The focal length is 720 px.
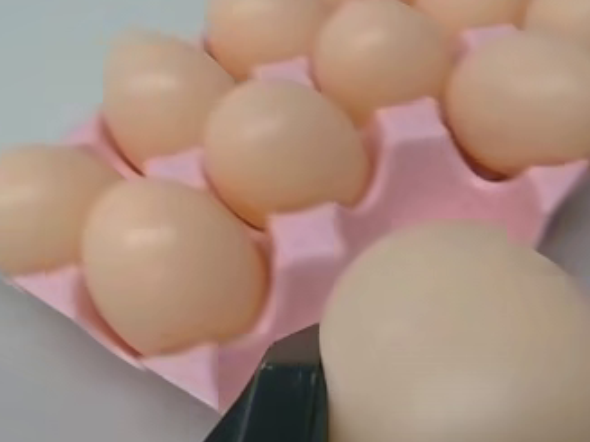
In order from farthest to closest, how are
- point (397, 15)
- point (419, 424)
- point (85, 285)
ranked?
point (397, 15) > point (85, 285) > point (419, 424)

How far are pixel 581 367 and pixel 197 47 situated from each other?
0.19 metres

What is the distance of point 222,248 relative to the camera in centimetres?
16.6

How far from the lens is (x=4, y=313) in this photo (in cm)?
21.2

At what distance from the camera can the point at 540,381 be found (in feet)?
0.23

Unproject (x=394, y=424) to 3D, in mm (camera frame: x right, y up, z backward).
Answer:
(10, -21, -72)

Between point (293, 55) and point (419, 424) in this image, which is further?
point (293, 55)

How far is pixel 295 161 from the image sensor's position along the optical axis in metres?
0.18

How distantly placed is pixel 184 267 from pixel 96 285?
0.84 inches

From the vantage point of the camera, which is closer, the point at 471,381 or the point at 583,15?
the point at 471,381

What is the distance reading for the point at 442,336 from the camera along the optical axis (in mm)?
75

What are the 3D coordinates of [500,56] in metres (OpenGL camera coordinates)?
(0.053, 0.043, -0.185)

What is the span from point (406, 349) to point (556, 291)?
2.0 cm

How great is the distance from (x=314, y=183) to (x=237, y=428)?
11.0cm

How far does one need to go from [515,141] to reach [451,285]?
0.360 feet

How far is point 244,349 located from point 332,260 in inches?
1.13

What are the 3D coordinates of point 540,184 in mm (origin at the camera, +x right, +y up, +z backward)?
(61, 9, -174)

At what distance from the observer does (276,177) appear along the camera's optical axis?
177 mm

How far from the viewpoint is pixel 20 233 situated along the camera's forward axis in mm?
181

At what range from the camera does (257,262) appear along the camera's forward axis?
0.17 meters

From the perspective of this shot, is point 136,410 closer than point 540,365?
No

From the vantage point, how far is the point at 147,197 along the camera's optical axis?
0.552ft

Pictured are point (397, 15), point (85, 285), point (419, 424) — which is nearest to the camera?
point (419, 424)
